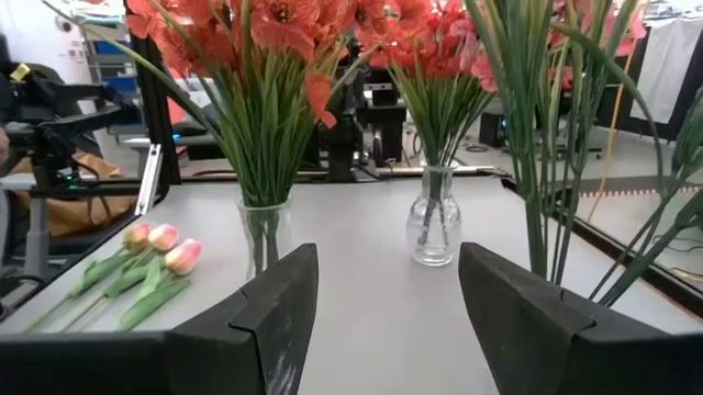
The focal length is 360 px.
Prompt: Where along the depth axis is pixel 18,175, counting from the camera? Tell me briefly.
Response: The range from the camera to pixel 18,175 is 105.2 cm.

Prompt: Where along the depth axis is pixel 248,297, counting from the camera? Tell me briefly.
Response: The range from the camera to pixel 248,297 is 7.0 cm.

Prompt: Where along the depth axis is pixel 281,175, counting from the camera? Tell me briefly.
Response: The range from the camera to pixel 281,175 is 28.4 cm.

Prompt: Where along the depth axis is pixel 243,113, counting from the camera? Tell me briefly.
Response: The range from the camera to pixel 243,113 is 24.7 cm.

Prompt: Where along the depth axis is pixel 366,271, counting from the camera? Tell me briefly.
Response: The range from the camera to pixel 366,271 is 44.7 cm.

